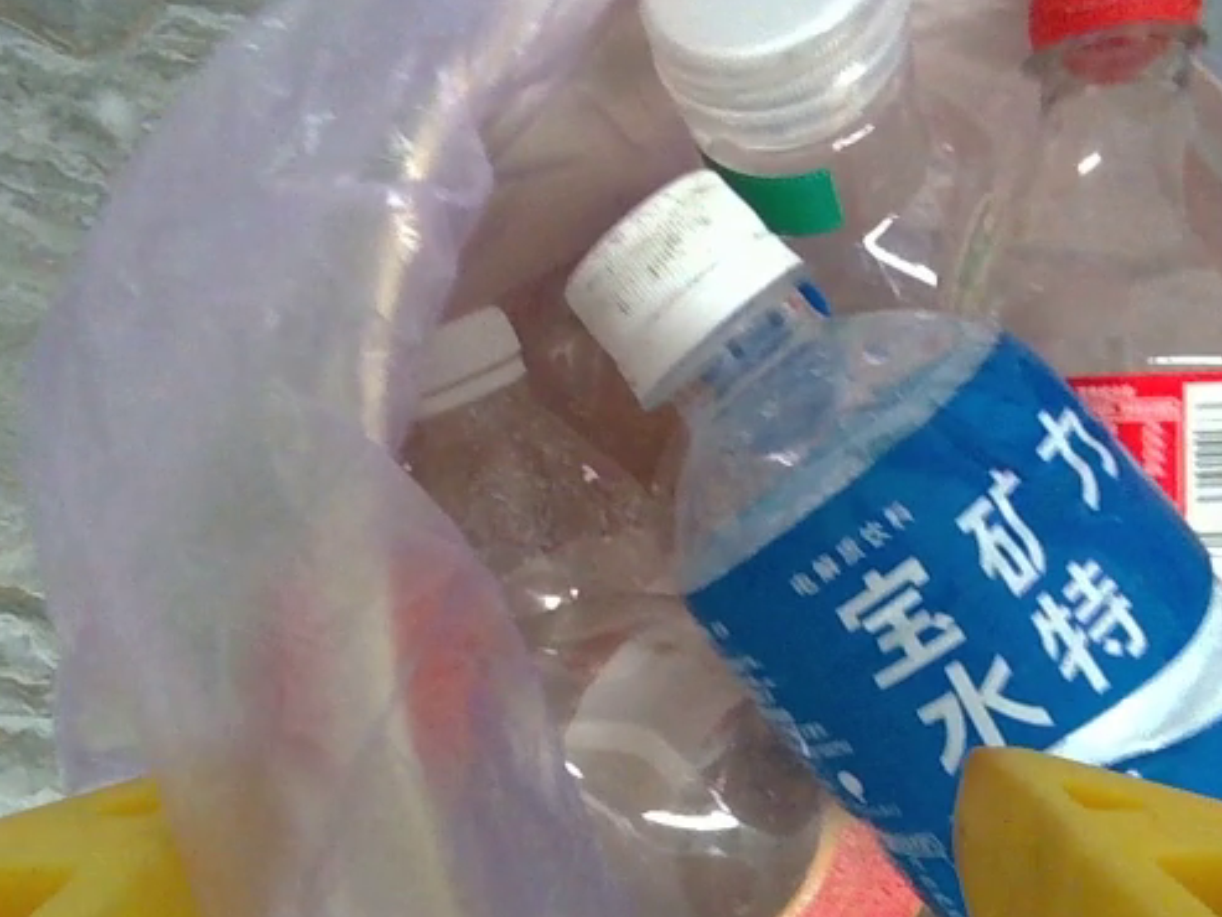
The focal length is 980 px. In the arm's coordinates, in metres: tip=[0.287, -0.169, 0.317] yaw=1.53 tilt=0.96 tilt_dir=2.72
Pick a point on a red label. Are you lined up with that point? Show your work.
Red label: at (1218, 434)
Going straight down, the gripper lands at: (213, 852)
Offset right in the image ≈ 0.115 m
Offset up in the image ≈ 0.062 m
Image right, in the arm's axes = (cos(yaw), sin(yaw)) = (cos(1.53), sin(1.53)) = (0.041, 0.999)
Image up, in the arm's axes = (-sin(yaw), cos(yaw)) = (-0.999, 0.041)
Move = offset right × image right + offset up × image up = 0.115 × (0.041, 0.999) + 0.062 × (-0.999, 0.041) = (-0.057, 0.117) m
Target = tip + move = (0.287, -0.169) + (-0.057, 0.117) = (0.230, -0.052) m
Distance to move = √((-0.057)² + 0.117²) = 0.130 m
Lined up (within 0.02 m)? 0.130 ≥ 0.02, so no
